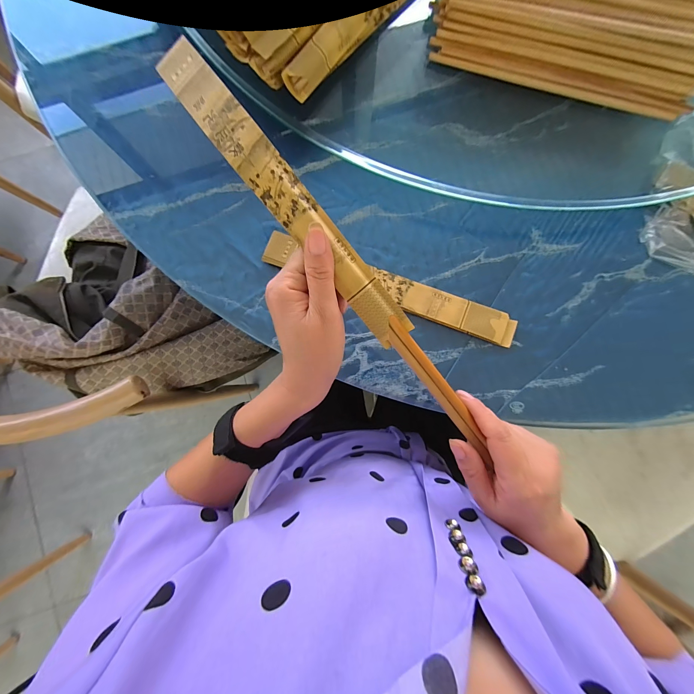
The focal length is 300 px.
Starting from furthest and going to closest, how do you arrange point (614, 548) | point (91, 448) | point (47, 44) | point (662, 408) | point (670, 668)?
point (91, 448)
point (614, 548)
point (47, 44)
point (662, 408)
point (670, 668)

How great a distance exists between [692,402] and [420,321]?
11.74 inches

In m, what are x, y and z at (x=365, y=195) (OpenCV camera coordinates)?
(0.021, -0.172, 0.336)

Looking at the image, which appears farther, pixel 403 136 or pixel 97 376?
pixel 97 376

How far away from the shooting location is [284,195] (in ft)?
0.659

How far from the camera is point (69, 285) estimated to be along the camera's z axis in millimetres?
548

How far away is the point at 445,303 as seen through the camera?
31.0cm

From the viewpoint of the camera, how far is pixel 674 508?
23.83 inches

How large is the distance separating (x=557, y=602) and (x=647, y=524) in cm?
66.1

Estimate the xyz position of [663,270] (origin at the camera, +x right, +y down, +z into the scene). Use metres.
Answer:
(0.344, -0.084, 0.321)

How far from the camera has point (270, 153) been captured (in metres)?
0.197

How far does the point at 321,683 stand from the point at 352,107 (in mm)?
469

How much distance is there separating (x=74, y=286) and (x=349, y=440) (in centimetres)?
57.8

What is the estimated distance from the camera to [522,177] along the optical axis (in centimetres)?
33.6

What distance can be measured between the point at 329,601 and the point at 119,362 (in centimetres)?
51.7

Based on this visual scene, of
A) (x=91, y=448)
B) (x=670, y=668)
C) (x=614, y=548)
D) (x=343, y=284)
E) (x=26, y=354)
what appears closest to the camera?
(x=343, y=284)

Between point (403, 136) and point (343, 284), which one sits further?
point (403, 136)

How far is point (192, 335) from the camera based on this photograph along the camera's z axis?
53.6cm

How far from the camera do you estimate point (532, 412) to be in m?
0.308

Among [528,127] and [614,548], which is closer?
[528,127]

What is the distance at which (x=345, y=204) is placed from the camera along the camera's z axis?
33.3 centimetres

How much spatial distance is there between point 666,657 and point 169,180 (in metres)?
0.666

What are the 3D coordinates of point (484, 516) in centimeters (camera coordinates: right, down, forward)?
(11.5, 14.2, 24.8)
